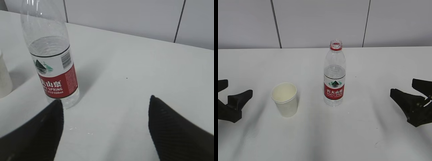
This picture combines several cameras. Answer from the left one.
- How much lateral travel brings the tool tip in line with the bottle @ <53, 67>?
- left by 7.7 cm
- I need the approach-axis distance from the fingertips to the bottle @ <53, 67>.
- 13.4 cm
